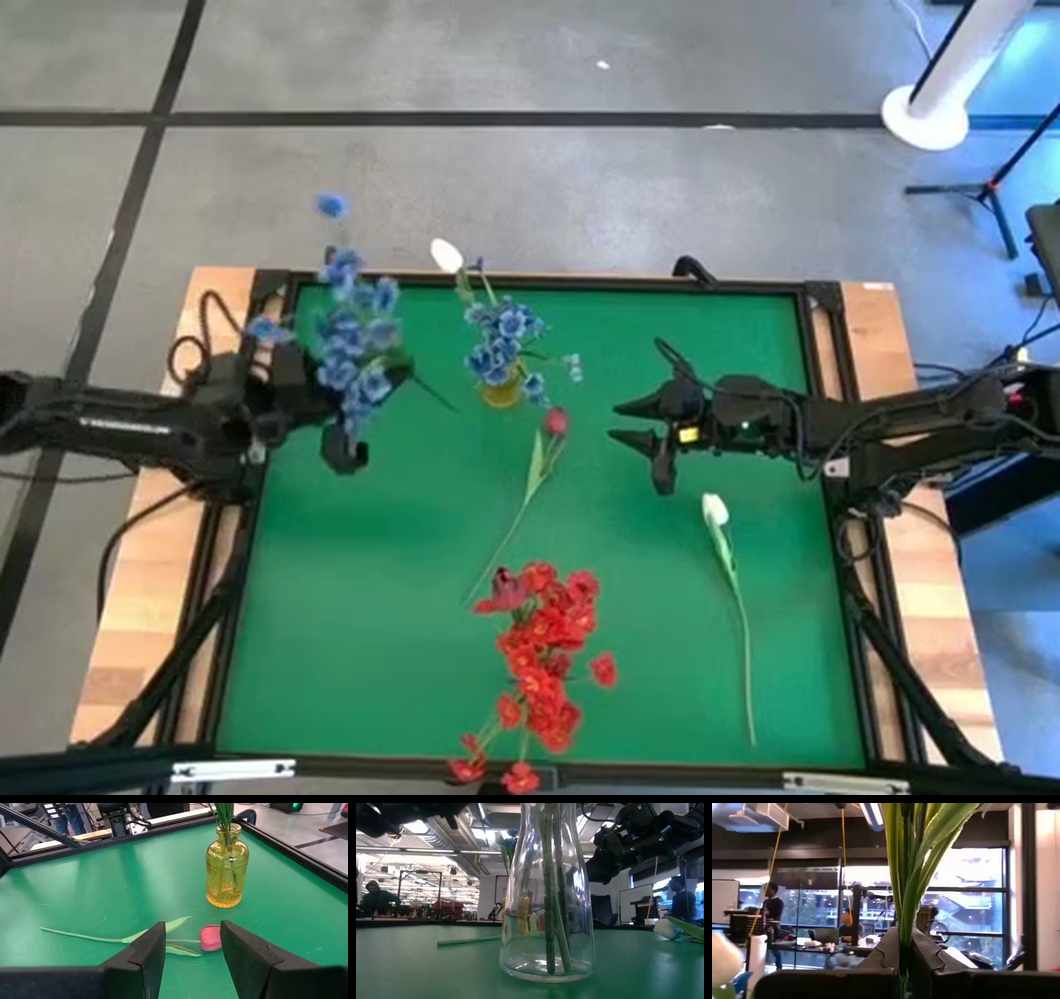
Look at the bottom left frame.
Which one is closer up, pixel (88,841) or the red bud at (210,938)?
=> The red bud at (210,938)
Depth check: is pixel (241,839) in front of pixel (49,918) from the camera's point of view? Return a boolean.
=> False
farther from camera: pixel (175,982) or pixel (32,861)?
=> Pixel (32,861)
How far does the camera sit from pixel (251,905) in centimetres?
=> 30.4 cm
